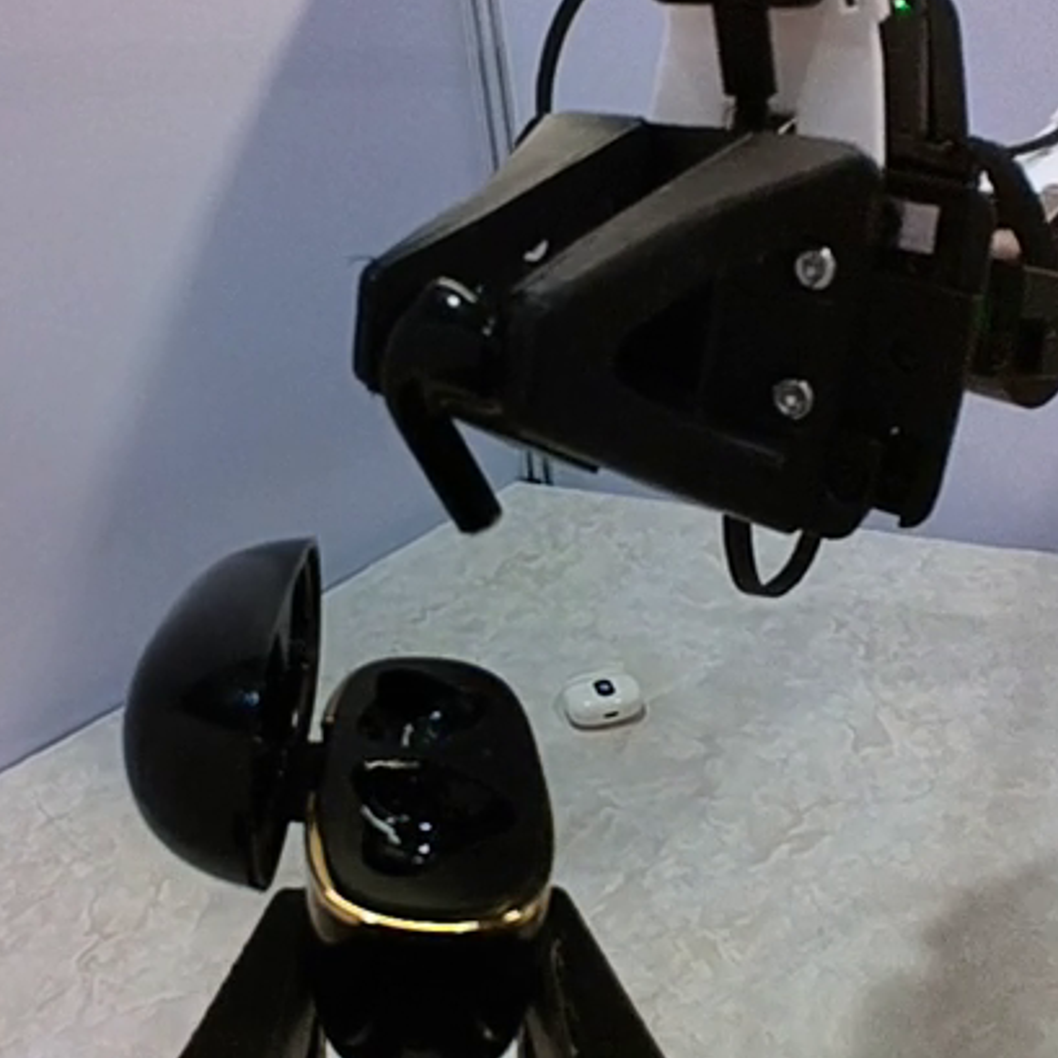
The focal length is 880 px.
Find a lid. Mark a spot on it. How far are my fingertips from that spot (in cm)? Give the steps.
Where the fingertips would meet: pixel (420, 930), depth: about 9.3 cm
Lid: pixel (221, 704), depth: about 8.0 cm
Ahead = object depth - fingertip depth = 8.0 - 9.3 = -1.3 cm
Right of the fingertips: about -1.9 cm
Down from the fingertips: about -3.1 cm
Distance = sqrt(ahead^2 + right^2 + down^2) = sqrt((-1.3)^2 + (-1.9)^2 + (-3.1)^2) = 3.9 cm
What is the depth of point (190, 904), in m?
0.453
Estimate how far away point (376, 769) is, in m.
0.079
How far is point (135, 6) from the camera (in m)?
0.627
